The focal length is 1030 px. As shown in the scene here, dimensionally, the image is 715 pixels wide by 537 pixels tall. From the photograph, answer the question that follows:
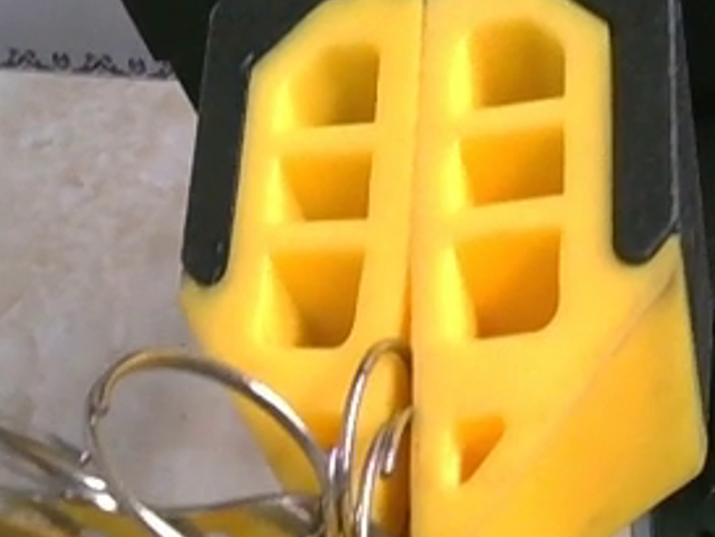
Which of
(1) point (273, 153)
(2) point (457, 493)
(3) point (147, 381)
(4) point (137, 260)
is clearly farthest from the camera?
(4) point (137, 260)

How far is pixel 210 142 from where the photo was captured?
0.114 m

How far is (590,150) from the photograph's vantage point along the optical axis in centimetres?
9.6

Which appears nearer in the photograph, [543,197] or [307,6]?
[543,197]

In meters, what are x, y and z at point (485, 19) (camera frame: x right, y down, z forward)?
(0.013, -0.026, 0.106)

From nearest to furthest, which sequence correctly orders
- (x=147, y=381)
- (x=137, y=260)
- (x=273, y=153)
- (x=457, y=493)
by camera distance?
1. (x=457, y=493)
2. (x=273, y=153)
3. (x=147, y=381)
4. (x=137, y=260)

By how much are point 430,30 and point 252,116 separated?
21 millimetres

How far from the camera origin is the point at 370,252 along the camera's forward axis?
101 millimetres

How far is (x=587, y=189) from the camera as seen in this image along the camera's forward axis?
3.72 inches

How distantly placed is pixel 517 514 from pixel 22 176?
1.949 ft

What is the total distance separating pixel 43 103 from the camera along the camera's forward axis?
2.291 ft

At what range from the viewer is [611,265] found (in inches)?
3.58

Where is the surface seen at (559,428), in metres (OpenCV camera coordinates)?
(0.018, 0.014, 0.089)

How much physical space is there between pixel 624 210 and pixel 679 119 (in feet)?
0.038

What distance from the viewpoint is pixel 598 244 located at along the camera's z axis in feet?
0.303

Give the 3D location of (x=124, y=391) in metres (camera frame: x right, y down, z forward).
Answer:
(-0.113, 0.060, 0.510)

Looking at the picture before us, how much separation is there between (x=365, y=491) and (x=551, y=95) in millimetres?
46

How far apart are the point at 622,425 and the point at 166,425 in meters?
0.420

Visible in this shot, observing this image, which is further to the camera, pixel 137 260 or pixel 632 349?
pixel 137 260

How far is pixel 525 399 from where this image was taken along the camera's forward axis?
9.0cm

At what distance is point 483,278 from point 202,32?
0.219ft

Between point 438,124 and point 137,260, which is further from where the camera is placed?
point 137,260

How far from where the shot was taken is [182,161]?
648 mm
